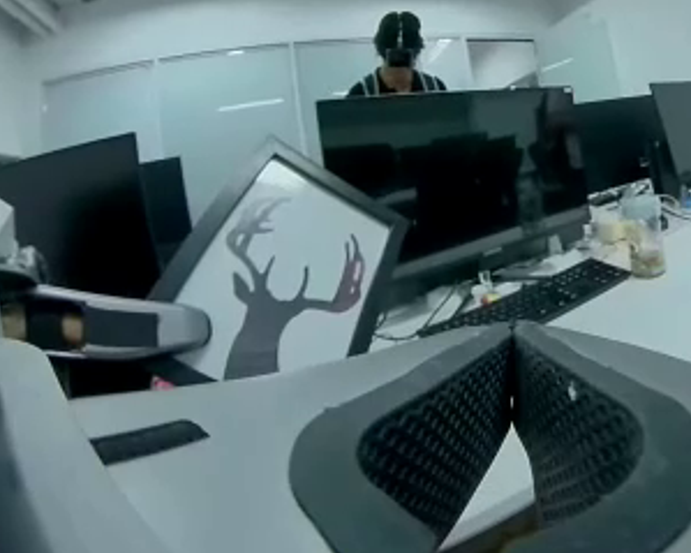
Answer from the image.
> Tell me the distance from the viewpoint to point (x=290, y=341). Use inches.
Approximately 10.6 inches.
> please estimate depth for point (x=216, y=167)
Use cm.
Approximately 309.9 centimetres.
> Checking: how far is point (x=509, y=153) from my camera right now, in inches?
Approximately 25.8 inches.
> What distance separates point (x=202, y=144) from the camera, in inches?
Approximately 119.9 inches.
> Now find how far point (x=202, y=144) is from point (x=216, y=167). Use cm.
Approximately 22.8 centimetres.
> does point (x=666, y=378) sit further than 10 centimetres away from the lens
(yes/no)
No.
